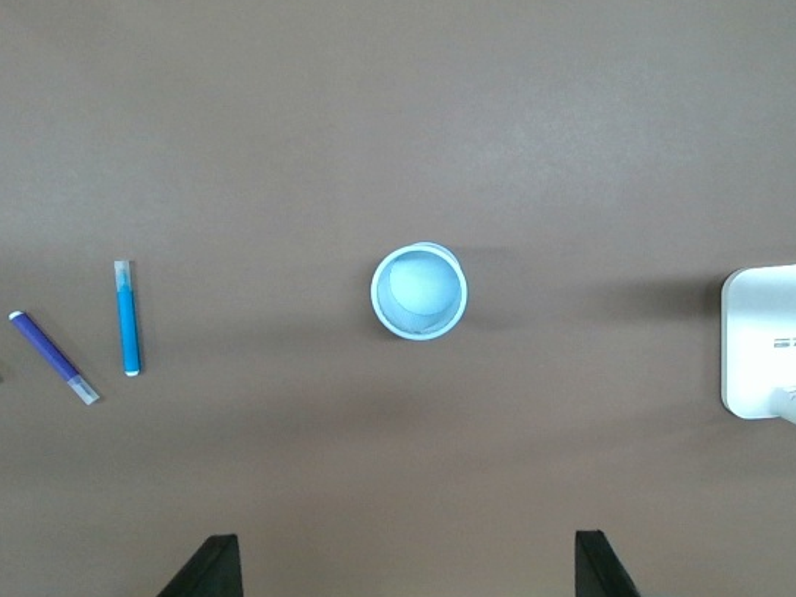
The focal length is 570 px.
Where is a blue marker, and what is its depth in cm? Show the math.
Position in the image: (125, 317)
Edges: (121, 261), (133, 375)
Apparent size = sqrt((133 - 121)**2 + (375 - 261)**2) = 115 px
Physical size ~ 13.0 cm
Distance from the camera = focal length * physical size / apparent size = 570 * 13.0 / 115 = 64.4 cm
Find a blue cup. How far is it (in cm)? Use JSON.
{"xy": [418, 292], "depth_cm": 62.1}
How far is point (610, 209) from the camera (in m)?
0.605
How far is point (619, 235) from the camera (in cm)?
61.0
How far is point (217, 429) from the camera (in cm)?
67.1
